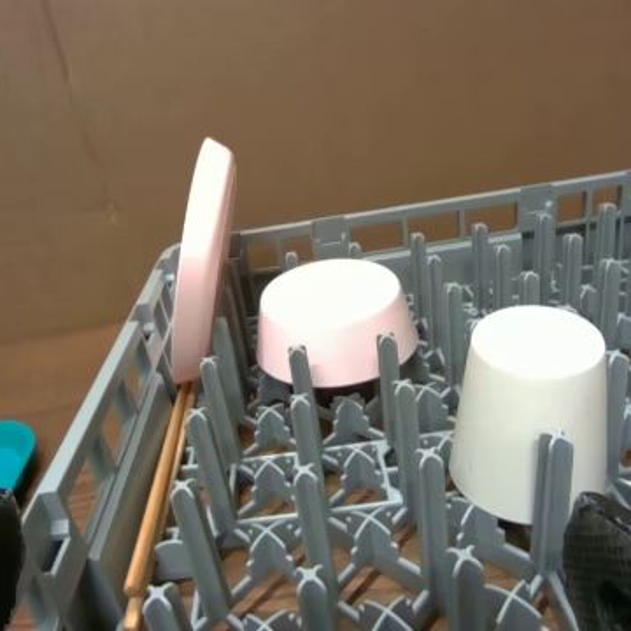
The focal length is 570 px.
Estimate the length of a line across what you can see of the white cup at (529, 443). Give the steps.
Physical size ≈ 10.1 cm
Opposite edges: (525, 523), (538, 308)
Size in pixels = √((538 − 525)² + (523 − 308)²) = 215 px
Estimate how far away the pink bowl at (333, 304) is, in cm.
38.9
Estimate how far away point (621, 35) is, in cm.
53.7
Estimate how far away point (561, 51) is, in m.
0.540
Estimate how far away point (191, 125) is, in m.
0.550
